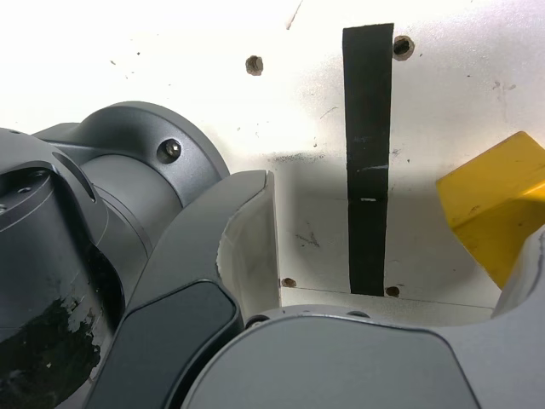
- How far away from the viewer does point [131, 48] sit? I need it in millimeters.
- 166 millimetres
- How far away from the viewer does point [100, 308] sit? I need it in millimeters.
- 128 millimetres
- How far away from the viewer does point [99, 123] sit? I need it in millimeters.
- 174 millimetres
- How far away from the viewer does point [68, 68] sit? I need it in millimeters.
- 181 millimetres
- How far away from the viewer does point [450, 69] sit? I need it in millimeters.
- 134 millimetres
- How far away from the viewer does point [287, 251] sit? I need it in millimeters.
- 206 millimetres
